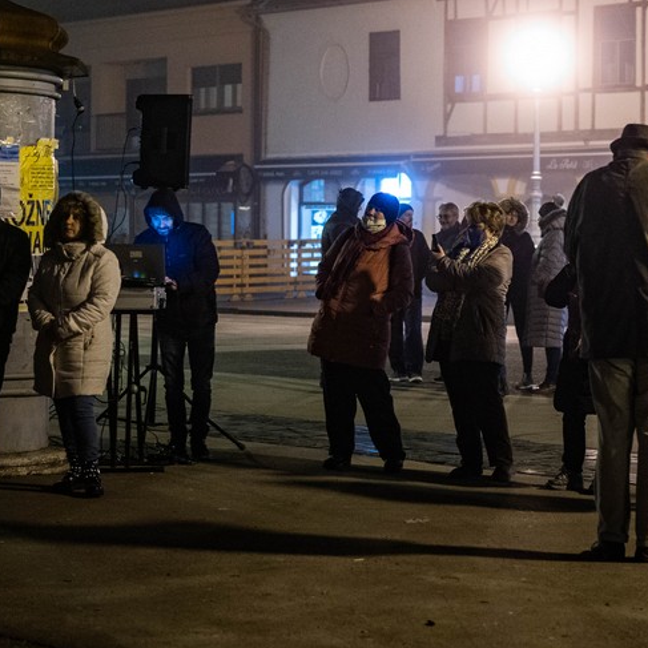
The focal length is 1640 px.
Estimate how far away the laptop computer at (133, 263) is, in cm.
961.7
